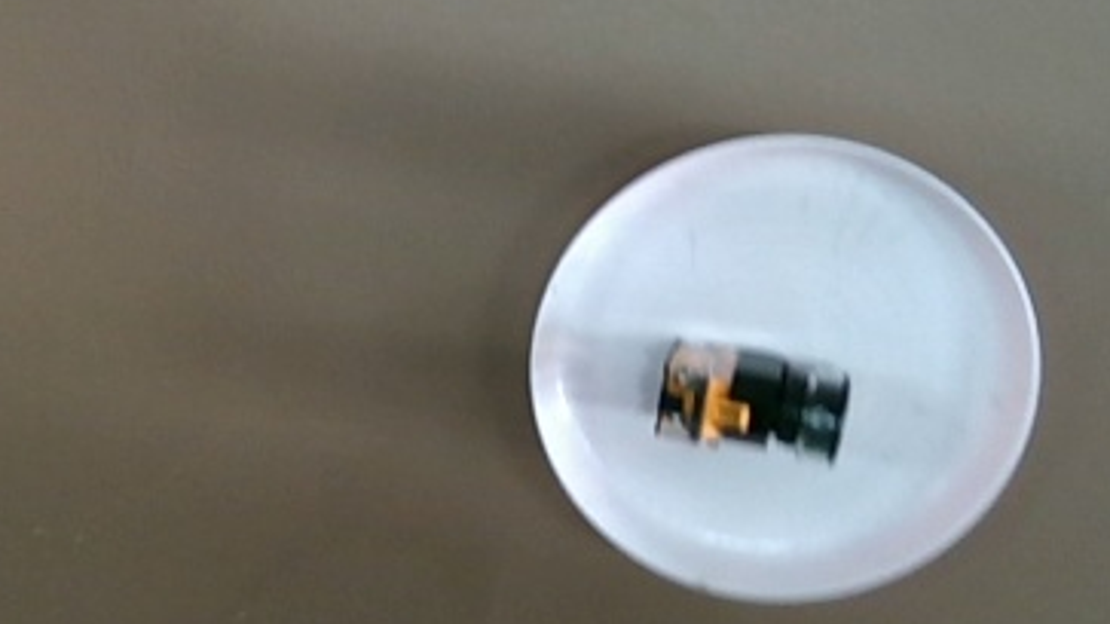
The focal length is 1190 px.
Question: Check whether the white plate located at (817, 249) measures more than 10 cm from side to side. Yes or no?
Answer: Yes

